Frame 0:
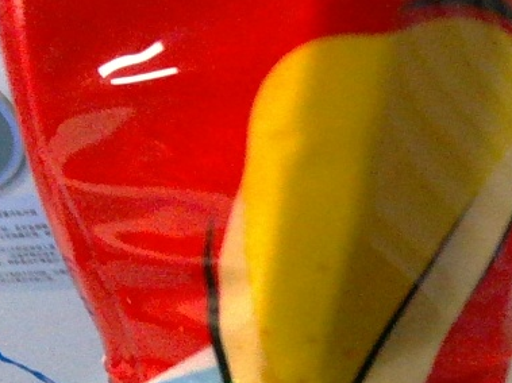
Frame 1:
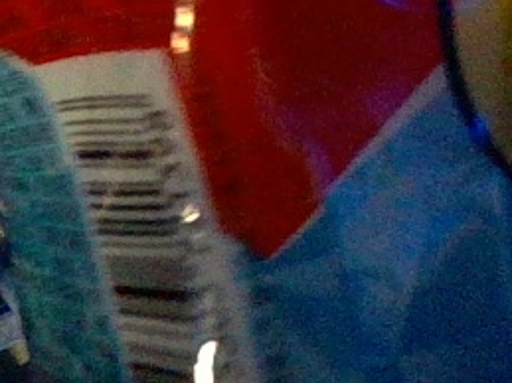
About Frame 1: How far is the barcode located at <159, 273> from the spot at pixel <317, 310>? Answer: 1.4 cm
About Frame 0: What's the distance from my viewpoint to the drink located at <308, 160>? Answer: 5.9 cm
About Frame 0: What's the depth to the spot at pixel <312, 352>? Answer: 6.2 cm
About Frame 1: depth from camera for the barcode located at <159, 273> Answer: 6.7 cm
